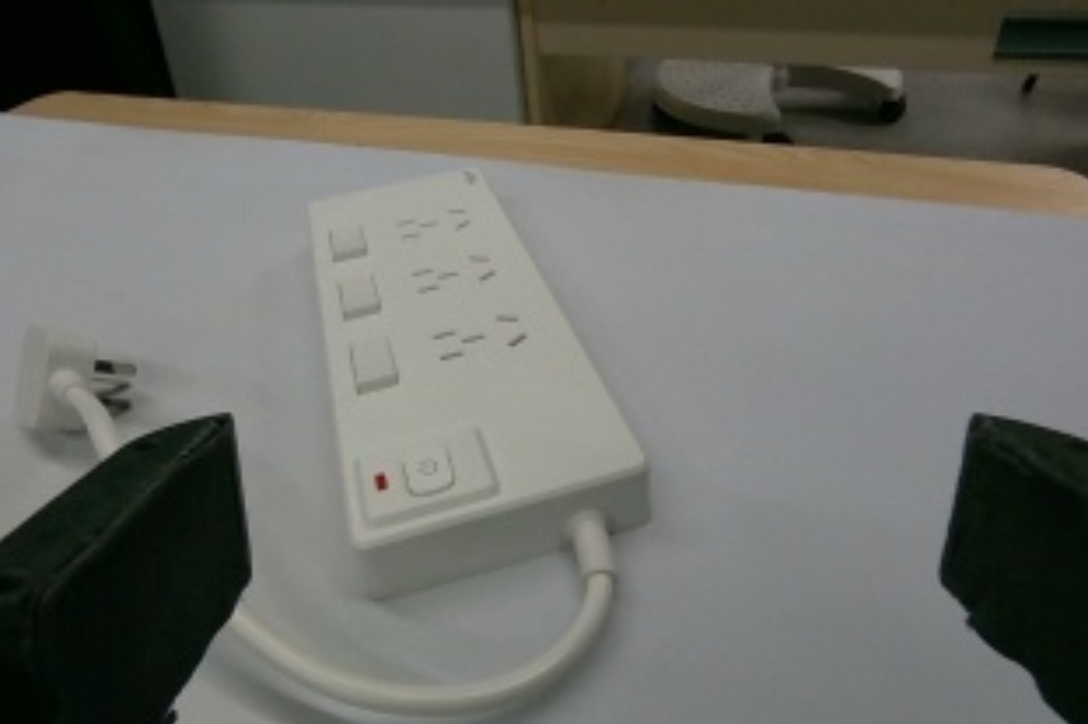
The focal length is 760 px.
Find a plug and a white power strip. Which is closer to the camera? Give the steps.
Plug: pixel (57, 362), depth ≈ 26.5 cm
White power strip: pixel (484, 438), depth ≈ 22.8 cm
Comparison: 22.8 < 26.5
Closer: white power strip
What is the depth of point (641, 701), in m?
0.189
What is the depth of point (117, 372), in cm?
28.7
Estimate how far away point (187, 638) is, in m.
0.078
